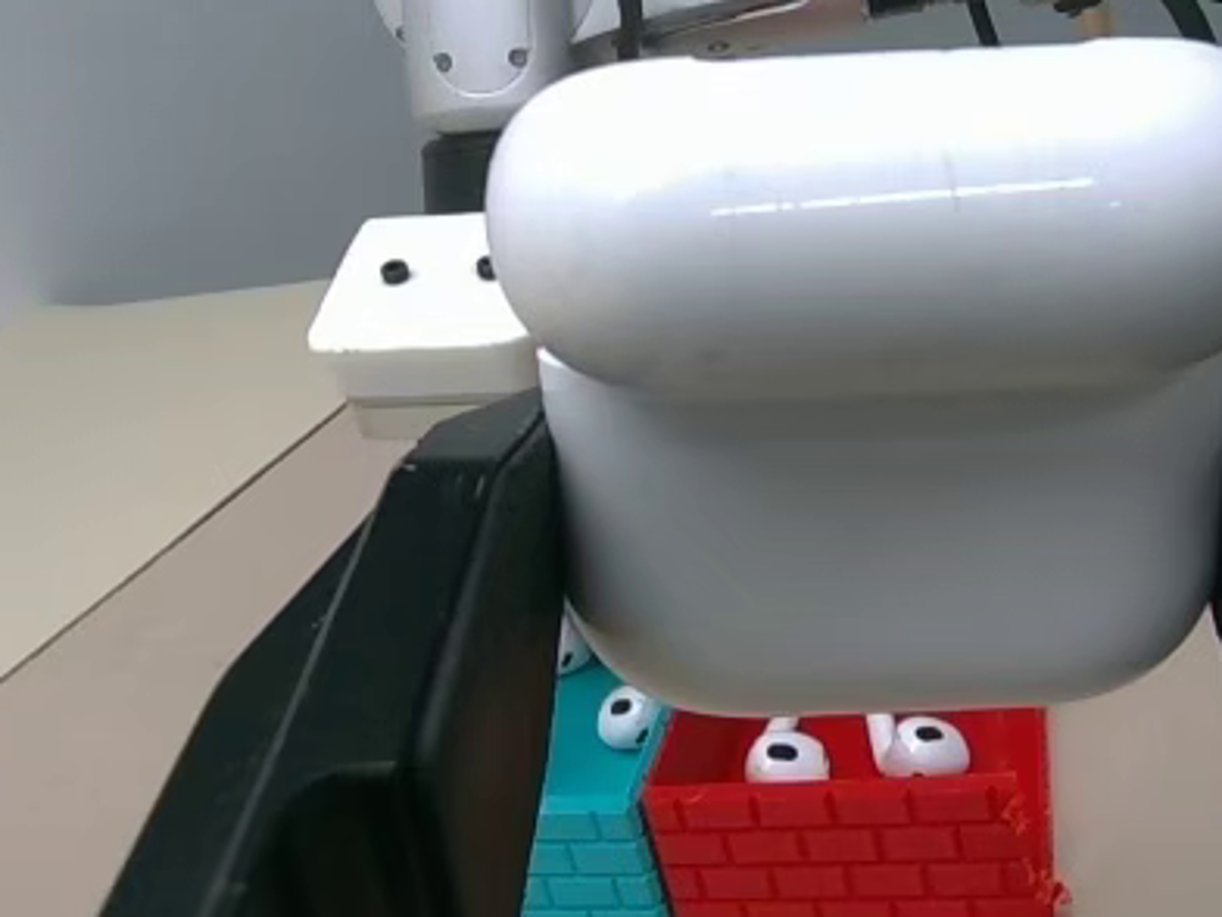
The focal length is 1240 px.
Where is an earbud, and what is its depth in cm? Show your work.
Pixel: (908, 750)
Edges: (871, 745), (964, 745)
Size in pixels = 964 - 871 = 93 px
Physical size: about 2.0 cm
Distance from the camera = focal length * physical size / size in pixels = 1240 * 2.0 / 93 = 26.7 cm
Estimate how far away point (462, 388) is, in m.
0.225
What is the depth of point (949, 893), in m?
0.220
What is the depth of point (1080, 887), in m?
0.224
